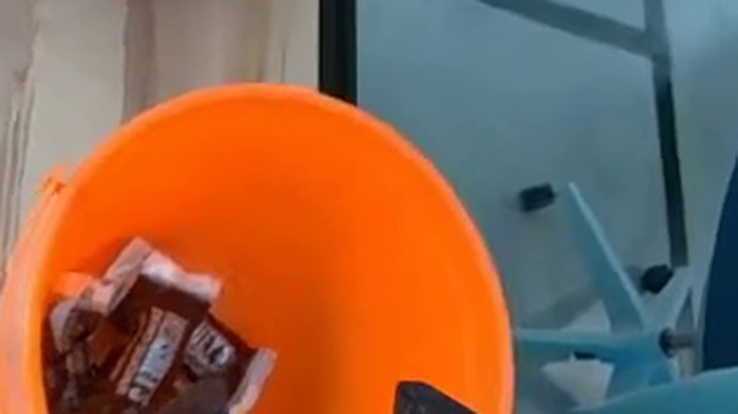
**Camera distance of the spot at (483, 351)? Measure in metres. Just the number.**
0.236

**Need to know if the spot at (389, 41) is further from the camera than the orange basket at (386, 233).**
Yes

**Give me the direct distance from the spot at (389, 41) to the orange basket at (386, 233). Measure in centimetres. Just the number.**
140.8

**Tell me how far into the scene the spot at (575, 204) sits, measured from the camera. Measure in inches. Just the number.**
65.6

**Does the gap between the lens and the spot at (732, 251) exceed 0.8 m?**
Yes

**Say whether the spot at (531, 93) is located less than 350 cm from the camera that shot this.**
Yes

